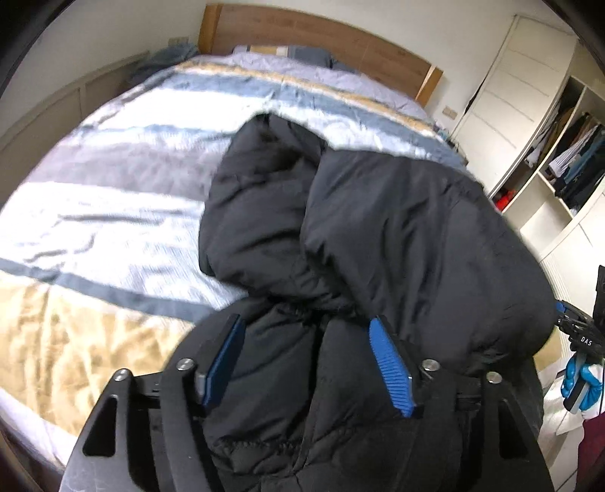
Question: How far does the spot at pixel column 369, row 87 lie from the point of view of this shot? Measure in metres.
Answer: It's roughly 1.17 m from the lens.

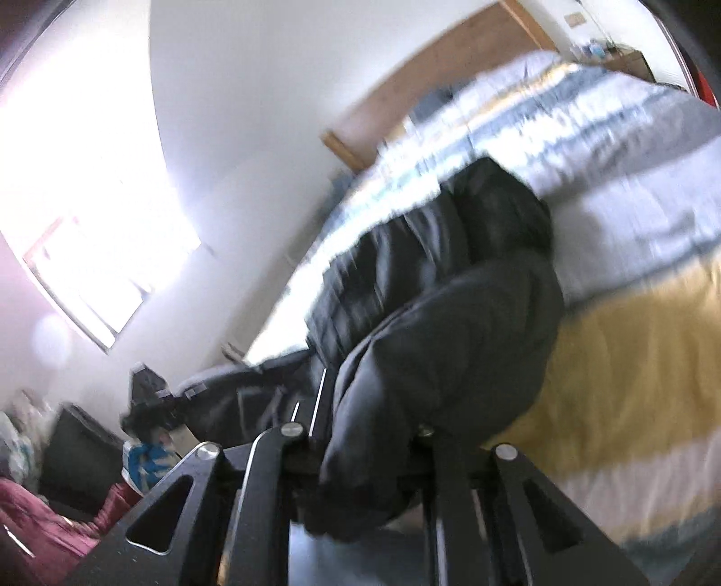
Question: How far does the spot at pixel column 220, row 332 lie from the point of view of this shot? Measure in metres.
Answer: It's roughly 1.57 m from the lens.

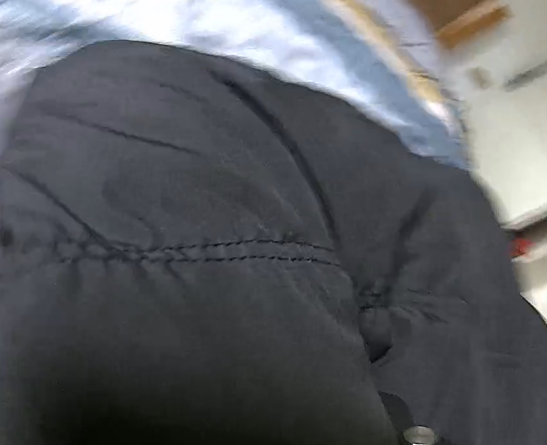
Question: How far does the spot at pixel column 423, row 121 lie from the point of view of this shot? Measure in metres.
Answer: It's roughly 1.02 m from the lens.

